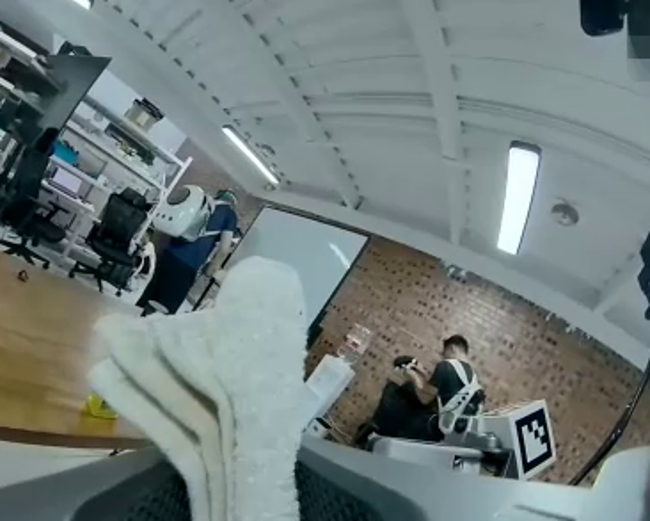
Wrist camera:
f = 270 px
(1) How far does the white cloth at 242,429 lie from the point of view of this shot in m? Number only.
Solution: 0.08
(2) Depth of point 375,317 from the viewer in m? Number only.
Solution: 3.21
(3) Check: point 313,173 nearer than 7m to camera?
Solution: Yes
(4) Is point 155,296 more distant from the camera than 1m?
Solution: Yes
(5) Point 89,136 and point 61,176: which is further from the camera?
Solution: point 89,136
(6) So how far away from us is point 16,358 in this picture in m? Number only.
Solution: 0.22
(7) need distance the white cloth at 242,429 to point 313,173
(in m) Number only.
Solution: 4.41
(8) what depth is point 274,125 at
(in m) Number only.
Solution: 3.53
